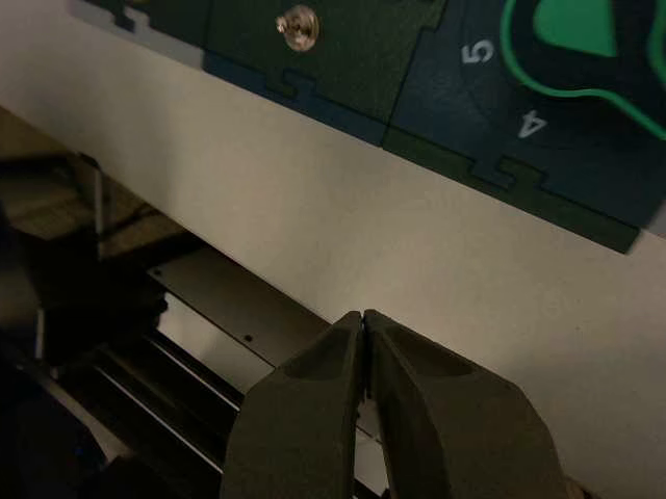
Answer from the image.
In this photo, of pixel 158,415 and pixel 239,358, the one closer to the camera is pixel 158,415.
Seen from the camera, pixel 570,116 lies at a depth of 147 millimeters.
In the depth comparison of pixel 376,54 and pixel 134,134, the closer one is pixel 376,54.
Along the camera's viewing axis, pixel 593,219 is 153 millimeters out.
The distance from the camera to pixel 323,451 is 69 millimeters.
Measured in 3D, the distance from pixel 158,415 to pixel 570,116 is 349 millimeters.
